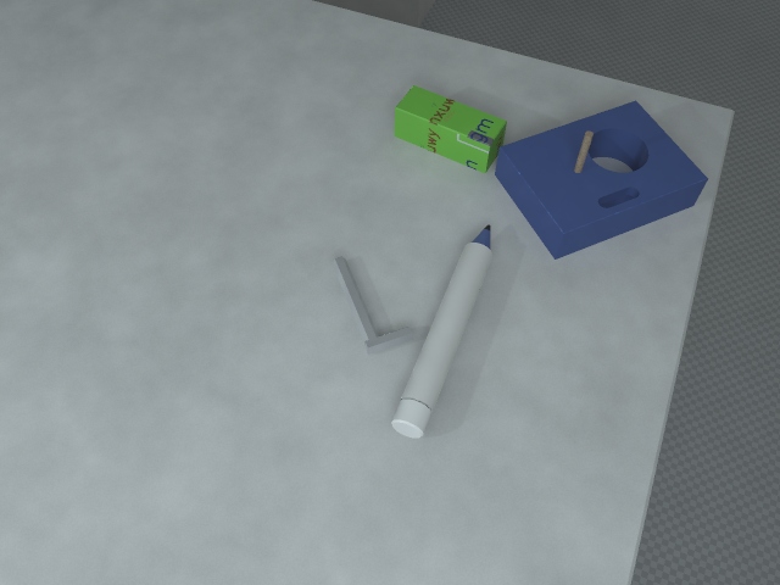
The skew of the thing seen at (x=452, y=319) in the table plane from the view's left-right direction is 69°.
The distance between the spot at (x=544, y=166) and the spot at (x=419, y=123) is 9 centimetres.
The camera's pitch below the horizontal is 57°.
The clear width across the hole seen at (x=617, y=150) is 4 centimetres.
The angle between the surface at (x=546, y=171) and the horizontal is 0°.
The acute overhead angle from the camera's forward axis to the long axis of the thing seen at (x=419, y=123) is 60°.
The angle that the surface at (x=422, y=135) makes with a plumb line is 0°.
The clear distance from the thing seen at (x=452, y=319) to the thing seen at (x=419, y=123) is 5 centimetres.
